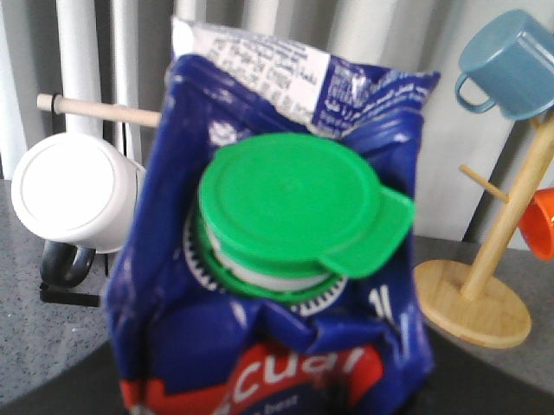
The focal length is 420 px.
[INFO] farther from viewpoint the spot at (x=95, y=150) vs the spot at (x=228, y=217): The spot at (x=95, y=150)
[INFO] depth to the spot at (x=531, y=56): 34.3 centimetres
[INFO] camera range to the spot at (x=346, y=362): 6.9 centimetres
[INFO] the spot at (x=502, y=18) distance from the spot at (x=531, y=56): 5.9 centimetres
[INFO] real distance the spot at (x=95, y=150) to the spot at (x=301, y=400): 30.2 centimetres
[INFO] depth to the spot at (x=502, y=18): 38.0 centimetres
